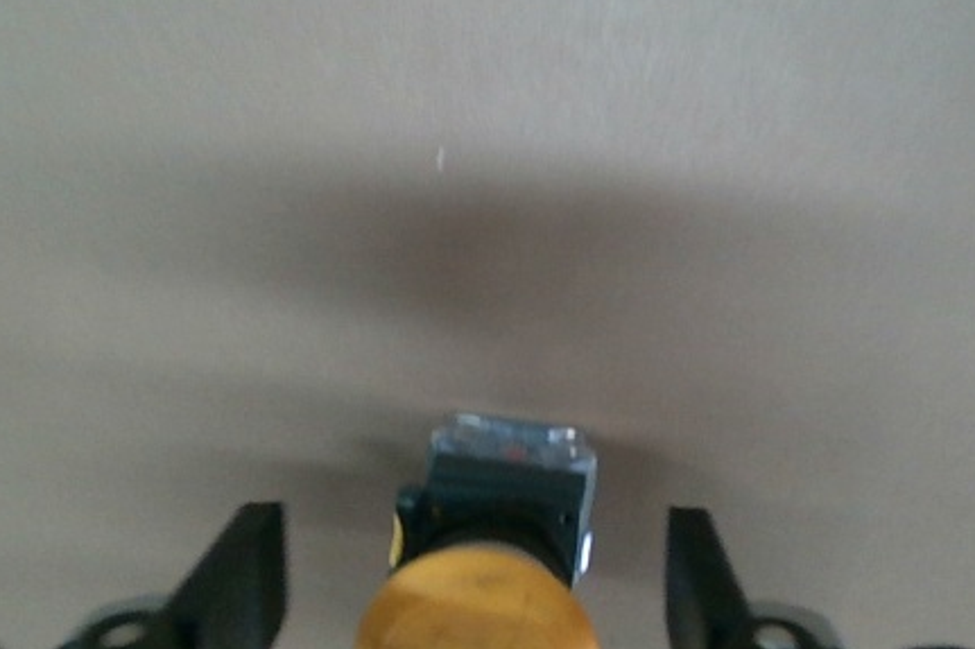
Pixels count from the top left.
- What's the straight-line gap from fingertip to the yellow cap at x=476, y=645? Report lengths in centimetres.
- 3.2cm
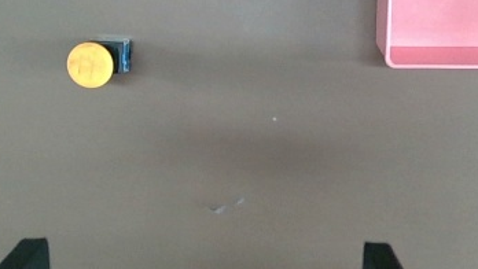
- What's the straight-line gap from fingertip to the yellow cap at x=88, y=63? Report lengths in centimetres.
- 31.4cm
